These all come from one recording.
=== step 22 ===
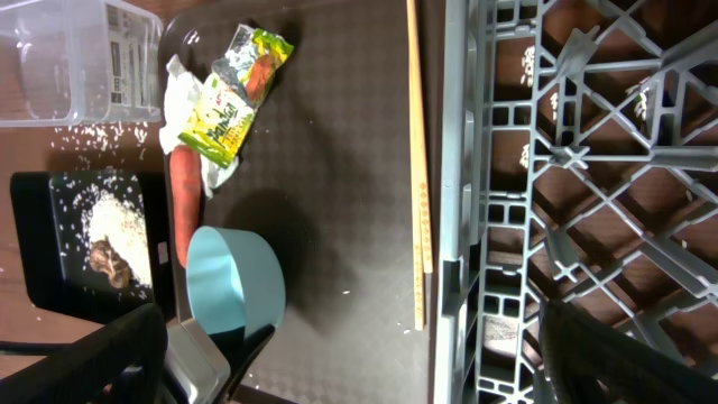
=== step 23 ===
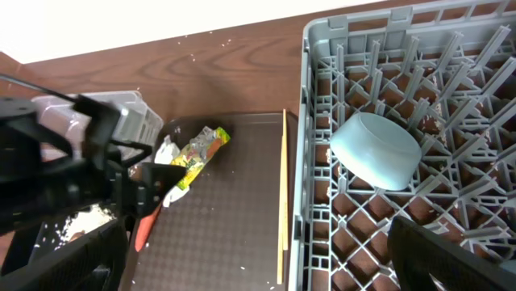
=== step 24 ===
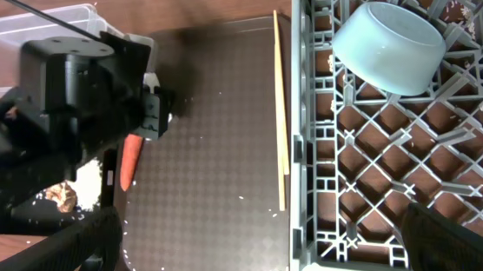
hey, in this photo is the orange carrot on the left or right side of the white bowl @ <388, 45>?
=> Left
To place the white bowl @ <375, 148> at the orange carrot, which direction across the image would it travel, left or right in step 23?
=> Left
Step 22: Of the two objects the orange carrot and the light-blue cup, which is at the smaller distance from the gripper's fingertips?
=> The light-blue cup
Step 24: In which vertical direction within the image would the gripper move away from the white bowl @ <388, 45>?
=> Down
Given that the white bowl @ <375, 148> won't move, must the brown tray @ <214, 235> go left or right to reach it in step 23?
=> Right
